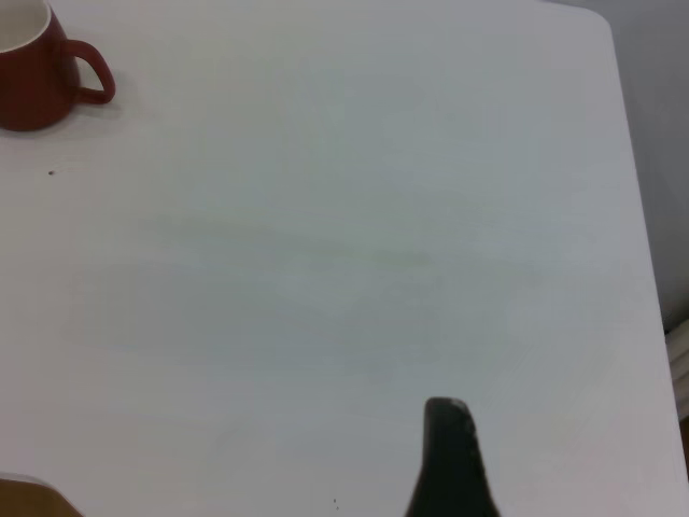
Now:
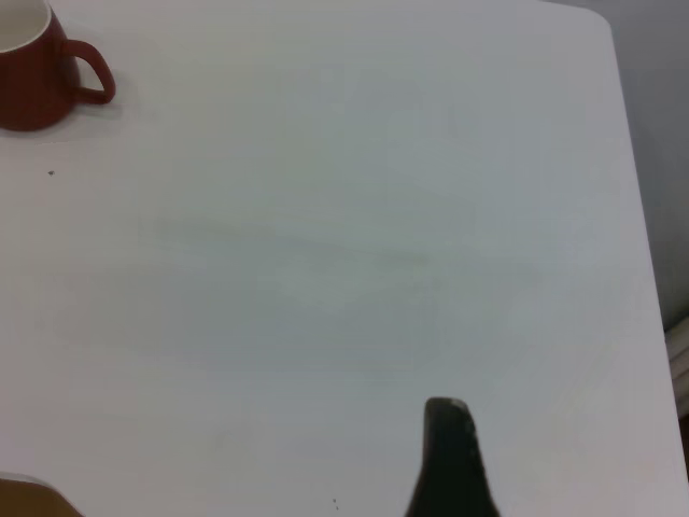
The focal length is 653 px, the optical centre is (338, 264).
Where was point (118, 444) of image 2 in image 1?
[118, 444]
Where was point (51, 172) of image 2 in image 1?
[51, 172]
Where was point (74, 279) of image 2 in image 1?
[74, 279]
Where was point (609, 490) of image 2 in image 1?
[609, 490]
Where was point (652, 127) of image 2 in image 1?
[652, 127]
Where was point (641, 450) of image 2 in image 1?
[640, 451]
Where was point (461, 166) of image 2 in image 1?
[461, 166]
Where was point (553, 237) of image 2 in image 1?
[553, 237]
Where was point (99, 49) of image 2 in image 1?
[99, 49]
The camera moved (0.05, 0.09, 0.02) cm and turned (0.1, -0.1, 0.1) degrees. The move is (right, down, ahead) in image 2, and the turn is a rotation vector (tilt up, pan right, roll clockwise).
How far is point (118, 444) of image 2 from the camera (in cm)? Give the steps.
Same point in image 1: (118, 444)
Lens distortion: small
With the camera's turn undone = (118, 444) rotated by (-0.1, 0.1, -0.1) degrees = (119, 446)
Shift in y = 446 - 444 = 2 px, too small to triangulate
Depth by eye ≈ 41.5 cm
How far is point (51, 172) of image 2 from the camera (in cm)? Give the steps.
Same point in image 1: (51, 172)
Lens distortion: small
With the camera's turn undone = (51, 172) rotated by (-0.1, 0.1, -0.1) degrees = (52, 174)
Shift in y = 174 - 172 = 2 px, too small to triangulate
Depth by eye ≈ 51.4 cm
